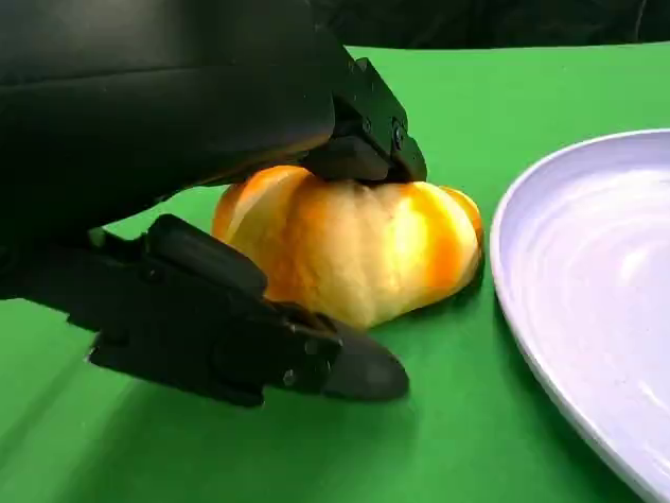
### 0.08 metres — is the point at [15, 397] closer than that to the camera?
No

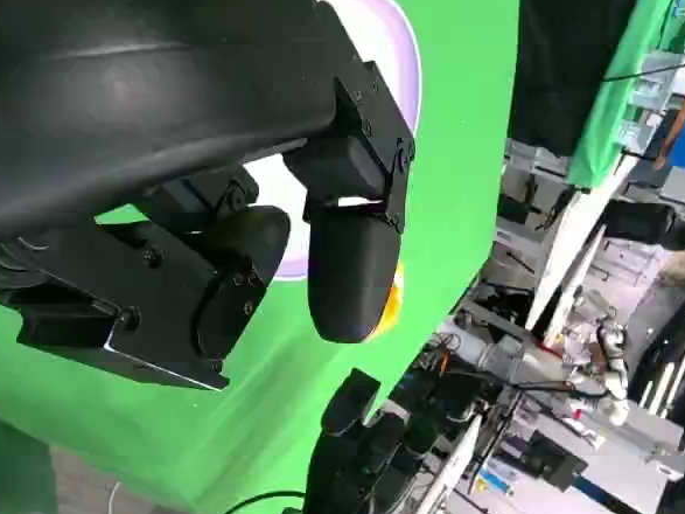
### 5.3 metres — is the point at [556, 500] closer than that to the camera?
Yes

